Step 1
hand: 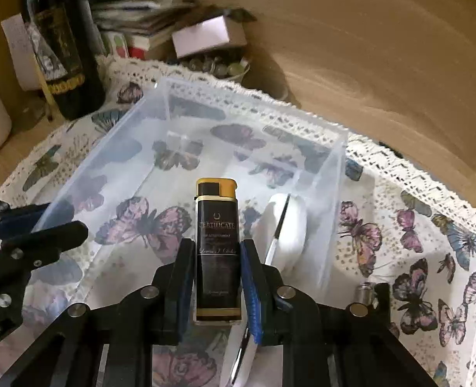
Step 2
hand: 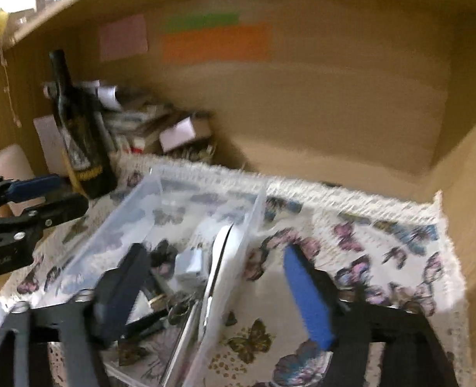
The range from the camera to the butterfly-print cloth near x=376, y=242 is 0.289 meters.
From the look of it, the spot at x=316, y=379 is 0.162 meters from the camera.
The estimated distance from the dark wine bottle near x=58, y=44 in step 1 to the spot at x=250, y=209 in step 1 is 0.278 meters.
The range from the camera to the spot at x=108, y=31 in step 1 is 0.211 meters.
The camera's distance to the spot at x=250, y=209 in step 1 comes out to 0.208 meters.
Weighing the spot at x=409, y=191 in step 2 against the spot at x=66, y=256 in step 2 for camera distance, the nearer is the spot at x=66, y=256 in step 2.
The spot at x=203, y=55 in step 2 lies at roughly 0.372 meters from the camera.
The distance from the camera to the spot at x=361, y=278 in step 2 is 0.251 meters.
